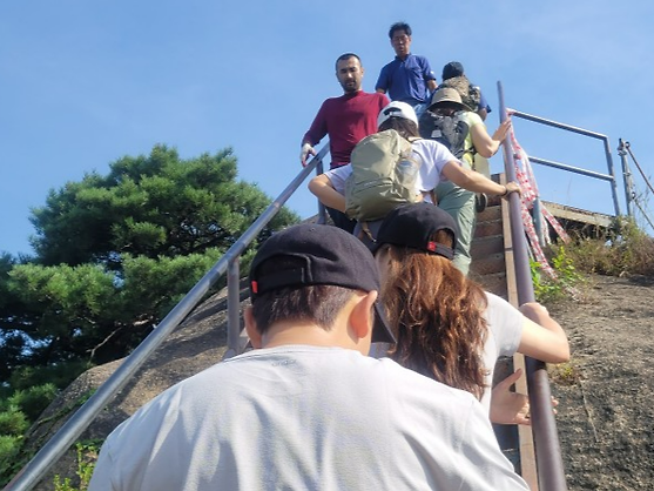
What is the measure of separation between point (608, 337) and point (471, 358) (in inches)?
183

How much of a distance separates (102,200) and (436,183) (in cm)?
871

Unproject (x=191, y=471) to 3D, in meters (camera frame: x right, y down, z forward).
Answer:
(-0.20, 0.34, 1.46)

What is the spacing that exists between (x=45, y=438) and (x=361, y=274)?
516 cm

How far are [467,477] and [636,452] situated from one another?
433 centimetres

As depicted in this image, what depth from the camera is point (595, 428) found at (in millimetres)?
5703

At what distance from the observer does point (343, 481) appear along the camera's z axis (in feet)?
4.72

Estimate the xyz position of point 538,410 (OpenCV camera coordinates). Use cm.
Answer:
(67, 52, 302)

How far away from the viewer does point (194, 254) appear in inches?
480

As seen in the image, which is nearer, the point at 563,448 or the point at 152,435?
the point at 152,435

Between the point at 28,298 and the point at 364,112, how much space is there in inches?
228

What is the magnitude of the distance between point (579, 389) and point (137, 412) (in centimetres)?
501

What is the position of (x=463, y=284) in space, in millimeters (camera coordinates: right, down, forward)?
(402, 116, 2825)

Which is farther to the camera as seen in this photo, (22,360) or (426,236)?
(22,360)

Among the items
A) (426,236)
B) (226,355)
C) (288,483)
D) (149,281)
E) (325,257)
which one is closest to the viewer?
(288,483)

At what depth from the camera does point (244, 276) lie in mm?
11105

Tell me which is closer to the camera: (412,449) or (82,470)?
(412,449)

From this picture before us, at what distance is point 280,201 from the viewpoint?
6608 millimetres

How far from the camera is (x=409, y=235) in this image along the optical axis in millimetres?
2976

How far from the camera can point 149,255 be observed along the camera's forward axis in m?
13.2

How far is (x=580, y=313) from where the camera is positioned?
7820mm

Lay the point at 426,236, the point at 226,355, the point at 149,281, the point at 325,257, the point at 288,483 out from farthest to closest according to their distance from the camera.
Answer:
the point at 149,281, the point at 226,355, the point at 426,236, the point at 325,257, the point at 288,483

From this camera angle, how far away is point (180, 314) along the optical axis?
14.8ft
